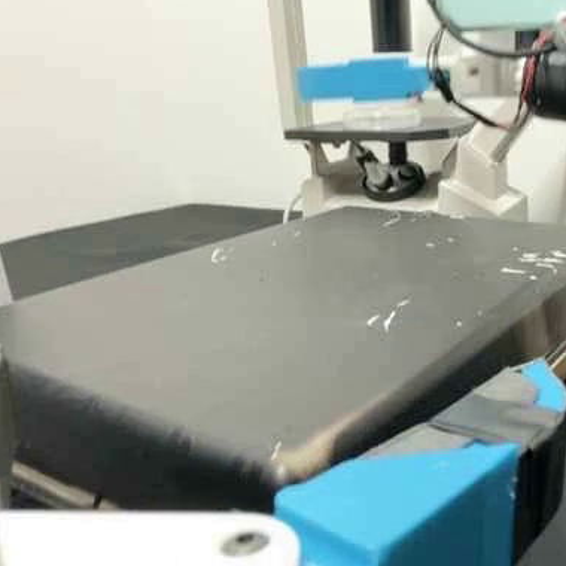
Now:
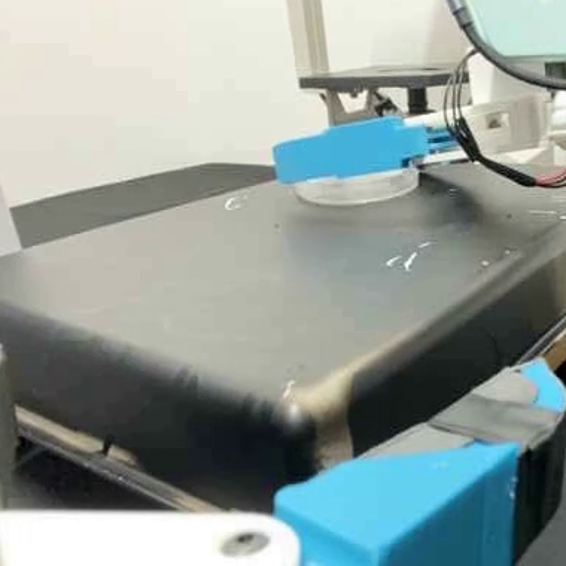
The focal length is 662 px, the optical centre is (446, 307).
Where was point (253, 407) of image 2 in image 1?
[243, 468]
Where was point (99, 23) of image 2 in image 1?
[85, 68]
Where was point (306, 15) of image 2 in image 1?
[291, 70]
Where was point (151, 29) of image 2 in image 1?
[137, 74]
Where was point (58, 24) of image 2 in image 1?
[45, 69]
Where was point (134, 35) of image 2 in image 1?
[120, 80]
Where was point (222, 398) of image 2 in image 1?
[213, 458]
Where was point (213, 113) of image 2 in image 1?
[196, 156]
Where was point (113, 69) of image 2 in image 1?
[98, 112]
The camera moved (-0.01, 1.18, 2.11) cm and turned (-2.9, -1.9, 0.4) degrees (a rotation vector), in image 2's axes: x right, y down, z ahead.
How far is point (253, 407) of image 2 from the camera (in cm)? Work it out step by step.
In image 1: (243, 468)
Lens distortion: small
Without the rotation = (243, 468) rotated by (2.9, 1.9, -0.4) degrees = (270, 433)
Shift in y = 433 - 407 = 26 px
Pixels from centre = 433 - 307 = 126 px
Depth = (focal length * move down - pixels from centre * move ahead) / shift = (662 * 1.18 - 126 * 2.11) / 26 = (781.16 - 265.86) / 26 = 515.3 / 26 = 19.8 cm
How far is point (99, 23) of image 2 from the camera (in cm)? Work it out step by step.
In image 1: (85, 68)
Lens distortion: too large to triangulate
Depth ≈ 102.4 cm
